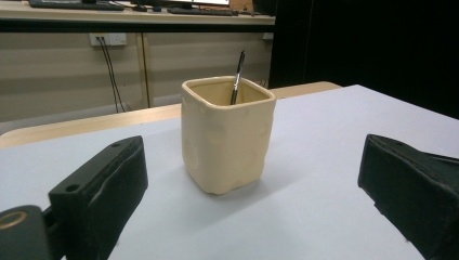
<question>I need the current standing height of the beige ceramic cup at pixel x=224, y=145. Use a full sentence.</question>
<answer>In this pose, the height of the beige ceramic cup at pixel x=224, y=145 is 4.3 inches.</answer>
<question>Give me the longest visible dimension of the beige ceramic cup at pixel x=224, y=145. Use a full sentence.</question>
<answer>The estimated length of the beige ceramic cup at pixel x=224, y=145 is 5.2 inches.</answer>
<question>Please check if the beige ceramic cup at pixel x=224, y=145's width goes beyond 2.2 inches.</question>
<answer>yes</answer>
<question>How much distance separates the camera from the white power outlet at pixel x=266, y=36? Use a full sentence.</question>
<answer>The camera sees the white power outlet at pixel x=266, y=36 at a depth of 71.4 inches.</answer>
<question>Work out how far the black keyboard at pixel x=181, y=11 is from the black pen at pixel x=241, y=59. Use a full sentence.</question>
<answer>The 3D distance between the black keyboard at pixel x=181, y=11 and the black pen at pixel x=241, y=59 comes to 56.7 inches.</answer>
